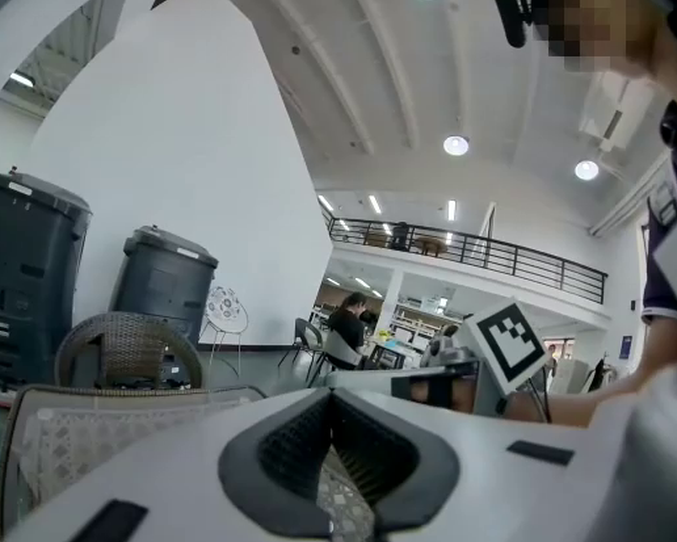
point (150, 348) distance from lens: 57 cm
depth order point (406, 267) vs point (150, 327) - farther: point (406, 267)
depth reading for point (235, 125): 166 cm
